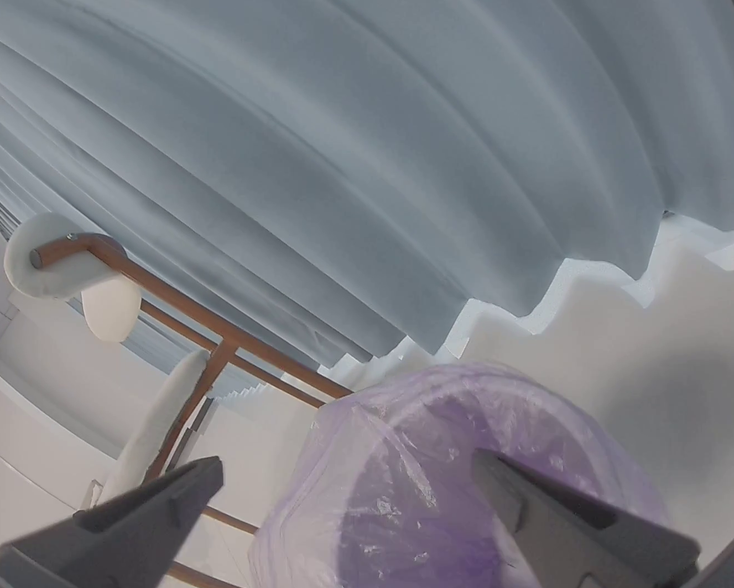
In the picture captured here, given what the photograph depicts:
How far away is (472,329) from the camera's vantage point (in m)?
0.59

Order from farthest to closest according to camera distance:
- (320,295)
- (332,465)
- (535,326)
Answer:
(320,295) > (535,326) > (332,465)

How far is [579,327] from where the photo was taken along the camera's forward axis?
39.8 centimetres

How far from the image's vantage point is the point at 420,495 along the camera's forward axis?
213 mm

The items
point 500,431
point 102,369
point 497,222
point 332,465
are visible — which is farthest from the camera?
point 102,369

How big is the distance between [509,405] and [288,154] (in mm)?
456

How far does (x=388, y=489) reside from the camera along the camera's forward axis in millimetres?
217

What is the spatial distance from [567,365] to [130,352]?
3.70 m

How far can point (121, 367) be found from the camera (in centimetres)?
248.5

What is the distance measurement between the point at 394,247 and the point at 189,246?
1.671 feet

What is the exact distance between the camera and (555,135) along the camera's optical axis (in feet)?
0.83

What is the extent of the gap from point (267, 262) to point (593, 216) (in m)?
0.57

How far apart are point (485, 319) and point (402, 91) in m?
0.45

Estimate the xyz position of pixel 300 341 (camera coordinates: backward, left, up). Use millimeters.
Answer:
(-866, 207, -147)

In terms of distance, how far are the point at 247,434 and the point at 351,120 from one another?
153.0 cm

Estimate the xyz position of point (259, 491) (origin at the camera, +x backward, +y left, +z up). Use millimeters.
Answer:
(-864, 390, -719)

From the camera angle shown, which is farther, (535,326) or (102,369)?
(102,369)

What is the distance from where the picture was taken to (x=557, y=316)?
445 mm

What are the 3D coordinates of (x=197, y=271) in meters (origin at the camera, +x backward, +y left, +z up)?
(-0.687, 0.448, 0.067)

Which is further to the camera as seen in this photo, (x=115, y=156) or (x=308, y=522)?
(x=115, y=156)

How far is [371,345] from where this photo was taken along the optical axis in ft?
2.33

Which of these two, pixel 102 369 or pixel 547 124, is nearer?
pixel 547 124

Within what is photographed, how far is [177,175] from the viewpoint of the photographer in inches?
19.22
